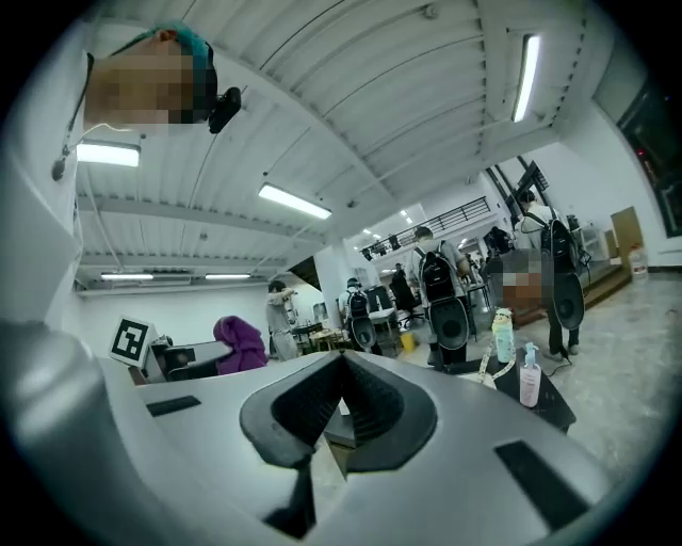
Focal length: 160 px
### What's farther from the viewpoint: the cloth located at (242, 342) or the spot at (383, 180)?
the spot at (383, 180)

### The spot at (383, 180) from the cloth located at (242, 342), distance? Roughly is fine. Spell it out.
two hundred eighty-eight centimetres

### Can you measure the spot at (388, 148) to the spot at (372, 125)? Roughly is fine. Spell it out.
forty-seven centimetres

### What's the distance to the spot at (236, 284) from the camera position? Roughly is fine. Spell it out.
four hundred twenty-one centimetres

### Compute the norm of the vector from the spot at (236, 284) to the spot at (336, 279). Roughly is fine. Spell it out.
two hundred ninety-six centimetres

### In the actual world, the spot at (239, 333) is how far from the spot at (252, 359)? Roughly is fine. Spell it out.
five centimetres

